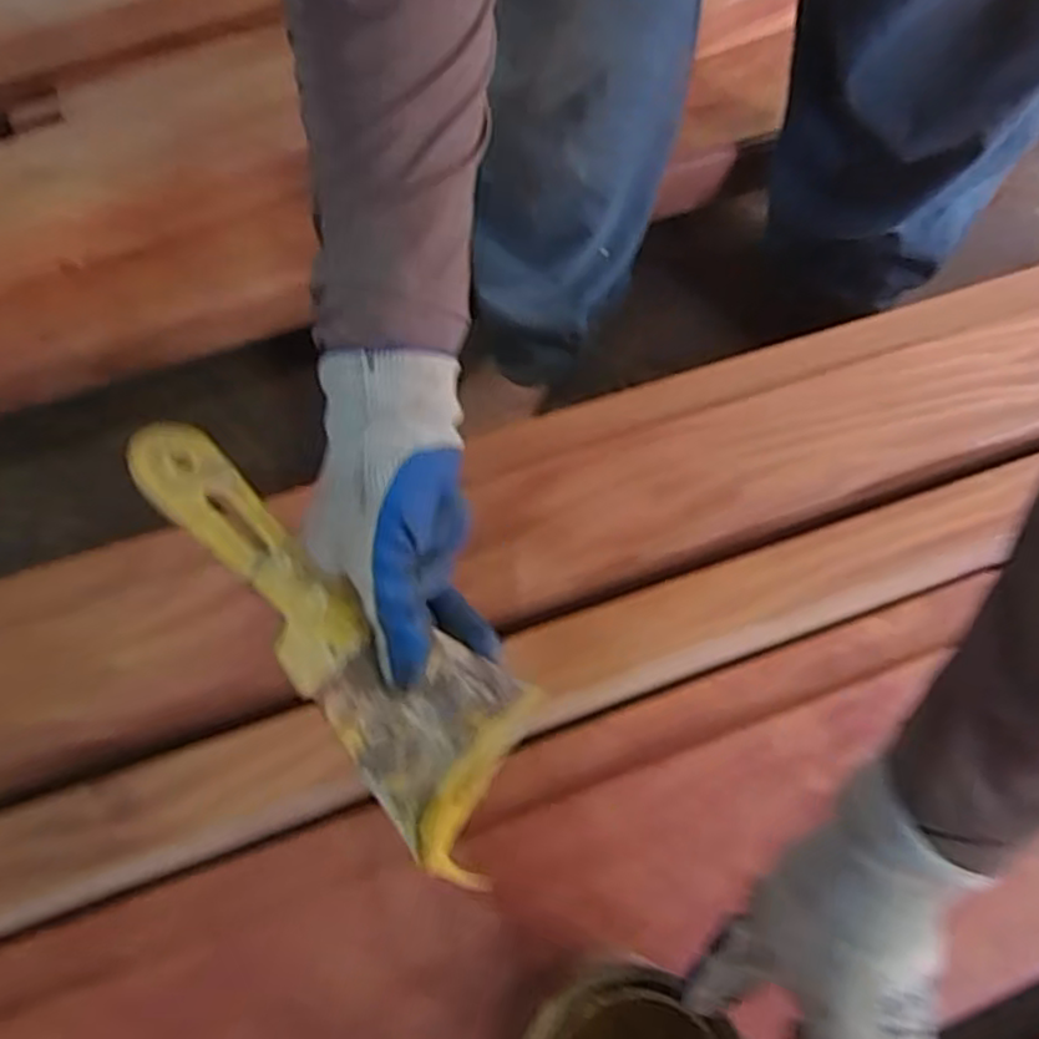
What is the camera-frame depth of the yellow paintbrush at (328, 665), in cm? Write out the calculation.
Edges: (144, 427), (487, 889)
Actual size parallel to the image plane: about 24.5 cm
Apparent size = sqrt((487 - 144)^2 + (889 - 427)^2) = 575 px
Focal length: about 810 px
Distance = focal length * actual size / apparent size = 810 * 24.5 / 575 = 34.5 cm
